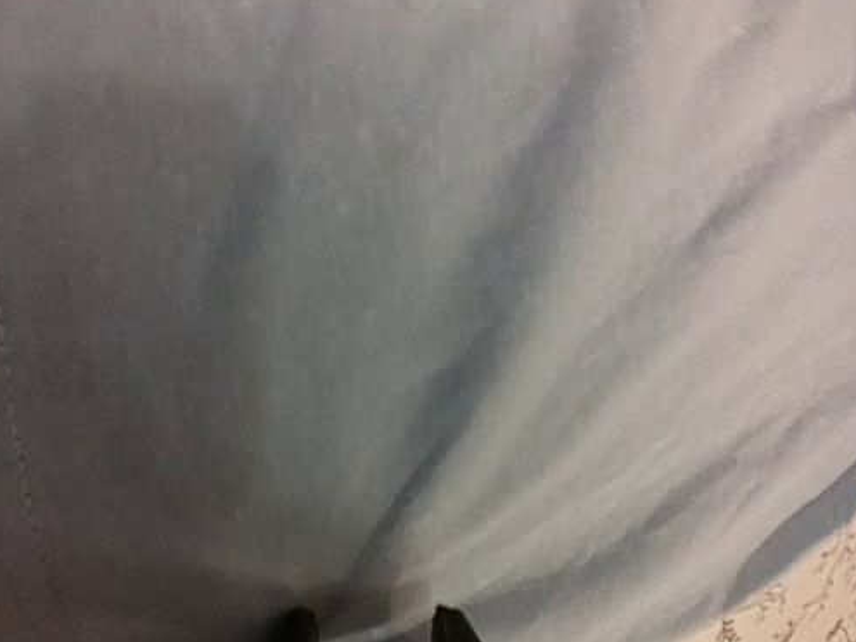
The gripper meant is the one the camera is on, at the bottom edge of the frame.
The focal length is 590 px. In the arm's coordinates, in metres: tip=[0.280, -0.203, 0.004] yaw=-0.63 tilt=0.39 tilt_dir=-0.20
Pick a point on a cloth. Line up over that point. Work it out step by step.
Cloth: at (370, 276)
Going straight down, the gripper lands at: (363, 612)
Offset right in the image ≈ 0.002 m
Offset up in the image ≈ 0.061 m
Image right, in the arm's axes = (cos(yaw), sin(yaw)) = (cos(-0.63), sin(-0.63)) = (0.808, -0.589)
Image up, in the arm's axes = (-sin(yaw), cos(yaw)) = (0.589, 0.808)
Move = offset right × image right + offset up × image up = 0.002 × (0.808, -0.589) + 0.061 × (0.589, 0.808) = (0.038, 0.048) m
Goal = tip + move = (0.280, -0.203) + (0.038, 0.048) = (0.318, -0.155) m
Length of the move = √(0.038² + 0.048²) = 0.061 m
Lined up before the move (within 0.02 m)? 0.061 ≥ 0.02, so no
